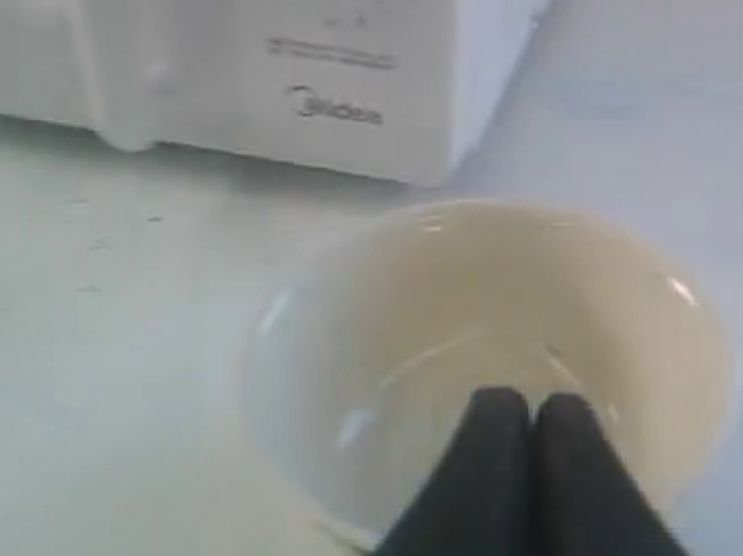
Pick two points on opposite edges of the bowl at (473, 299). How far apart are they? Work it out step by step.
Real span ≈ 13.1 cm
Opposite edges: (243, 399), (721, 330)
Span in the image = √((721 - 243)² + (399 - 330)²) = 483 px
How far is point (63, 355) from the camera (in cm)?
34.7
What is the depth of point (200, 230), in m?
0.402
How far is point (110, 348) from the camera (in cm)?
34.9
